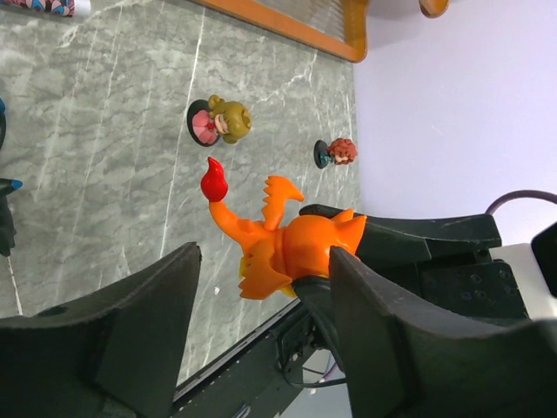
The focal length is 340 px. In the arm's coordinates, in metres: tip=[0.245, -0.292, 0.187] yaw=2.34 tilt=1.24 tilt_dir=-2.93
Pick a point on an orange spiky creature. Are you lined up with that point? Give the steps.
Orange spiky creature: pixel (289, 252)
Going straight down, the gripper lands at: (70, 240)
Gap right in the image ≈ 0.021 m
Gap up in the image ≈ -0.002 m
Image right, in the arm's axes = (cos(yaw), sin(yaw)) = (cos(2.34), sin(2.34)) = (-0.696, 0.718)
Image up, in the arm's axes = (-sin(yaw), cos(yaw)) = (-0.718, -0.696)
Move = gap right · image right + gap up · image up = 0.021 · (-0.696, 0.718) + (-0.002) · (-0.718, -0.696) = (-0.013, 0.016) m
Goal = tip + move = (0.245, -0.292) + (-0.013, 0.016) = (0.232, -0.276) m
Distance to move = √((-0.013)² + 0.016²) = 0.021 m
Lined up (within 0.02 m)? 0.021 ≥ 0.02, so no
